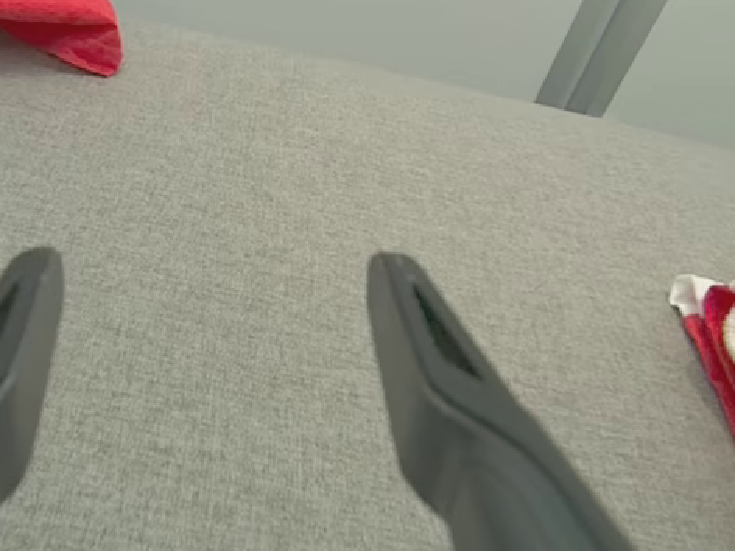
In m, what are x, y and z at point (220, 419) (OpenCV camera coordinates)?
(-0.040, 0.040, 0.209)

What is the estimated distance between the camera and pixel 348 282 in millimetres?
270

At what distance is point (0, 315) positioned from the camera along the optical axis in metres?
0.084

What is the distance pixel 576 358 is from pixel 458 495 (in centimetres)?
19.9

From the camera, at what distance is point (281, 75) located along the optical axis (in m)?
0.397

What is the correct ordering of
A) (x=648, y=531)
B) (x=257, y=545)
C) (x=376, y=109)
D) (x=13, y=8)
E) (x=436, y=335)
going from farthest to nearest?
(x=376, y=109) > (x=13, y=8) > (x=648, y=531) > (x=257, y=545) > (x=436, y=335)

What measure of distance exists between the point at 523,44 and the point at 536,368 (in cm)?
54.9

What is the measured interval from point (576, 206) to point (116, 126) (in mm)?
202

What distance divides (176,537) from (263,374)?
5.8 cm

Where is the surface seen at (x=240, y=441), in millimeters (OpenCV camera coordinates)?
(-34, 45, 207)

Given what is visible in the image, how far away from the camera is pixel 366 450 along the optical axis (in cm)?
21.9

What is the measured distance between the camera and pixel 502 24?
2.413ft

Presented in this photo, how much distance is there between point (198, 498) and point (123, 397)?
36 millimetres

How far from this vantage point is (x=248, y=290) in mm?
250

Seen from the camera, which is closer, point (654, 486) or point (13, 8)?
point (654, 486)

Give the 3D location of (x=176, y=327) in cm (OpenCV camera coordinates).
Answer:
(-5.8, 1.6, 22.9)

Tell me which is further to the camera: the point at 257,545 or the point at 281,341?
the point at 281,341

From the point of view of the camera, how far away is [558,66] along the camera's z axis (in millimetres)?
769

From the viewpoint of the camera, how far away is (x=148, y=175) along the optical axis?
0.282m

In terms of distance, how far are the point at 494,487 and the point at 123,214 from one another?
8.25 inches

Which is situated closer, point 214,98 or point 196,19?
point 214,98

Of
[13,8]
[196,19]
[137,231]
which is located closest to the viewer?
[137,231]

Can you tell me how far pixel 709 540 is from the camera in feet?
0.772
